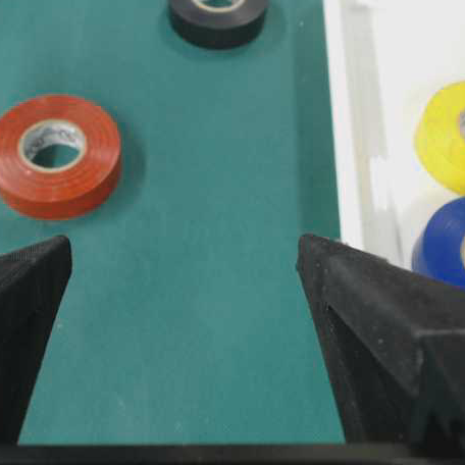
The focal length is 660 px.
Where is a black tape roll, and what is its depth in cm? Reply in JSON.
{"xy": [226, 27], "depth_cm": 40.7}
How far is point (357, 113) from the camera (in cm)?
39.2
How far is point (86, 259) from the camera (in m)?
0.341
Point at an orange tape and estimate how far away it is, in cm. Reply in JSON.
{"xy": [50, 194], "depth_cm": 34.0}
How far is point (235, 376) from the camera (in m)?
0.312
